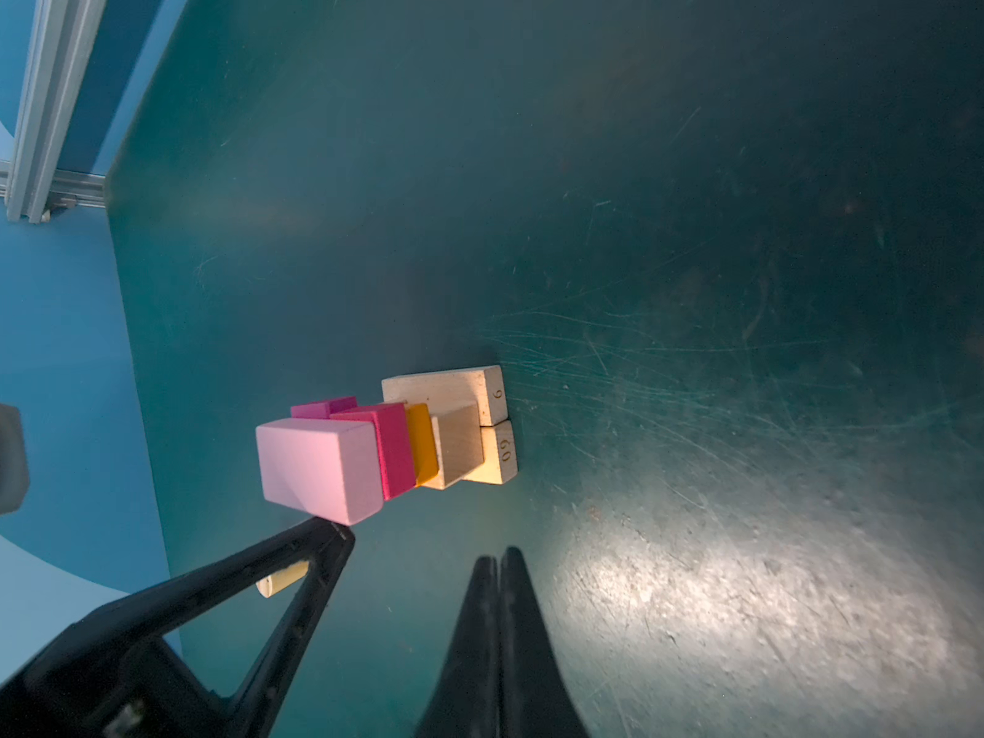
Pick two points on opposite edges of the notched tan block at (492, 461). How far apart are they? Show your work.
True size ≈ 2.7 cm
Edge pixels: (489, 483), (498, 423)
Size in the image = √((498 − 489)² + (483 − 423)²) = 61 px
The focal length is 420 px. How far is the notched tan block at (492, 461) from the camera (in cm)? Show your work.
Distance from the camera = focal length × true size ÷ size in the image = 420 × 2.7 ÷ 61 = 18.6 cm
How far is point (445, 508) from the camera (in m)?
0.23
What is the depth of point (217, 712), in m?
0.11
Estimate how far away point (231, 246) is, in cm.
36.9
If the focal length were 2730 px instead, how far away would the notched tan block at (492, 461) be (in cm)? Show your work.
Distance from the camera = focal length × true size ÷ size in the image = 2730 × 2.7 ÷ 61 = 120.8 cm
